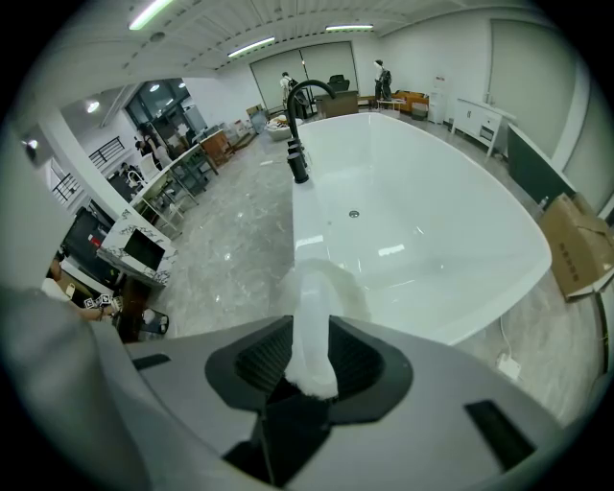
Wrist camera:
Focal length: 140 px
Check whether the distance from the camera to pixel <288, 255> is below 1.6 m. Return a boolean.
True
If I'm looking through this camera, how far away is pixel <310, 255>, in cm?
24.4
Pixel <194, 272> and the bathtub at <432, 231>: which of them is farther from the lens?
pixel <194, 272>
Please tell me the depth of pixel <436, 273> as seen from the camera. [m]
0.536
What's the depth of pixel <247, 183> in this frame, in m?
1.848
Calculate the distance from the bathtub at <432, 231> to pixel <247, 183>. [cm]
210.2
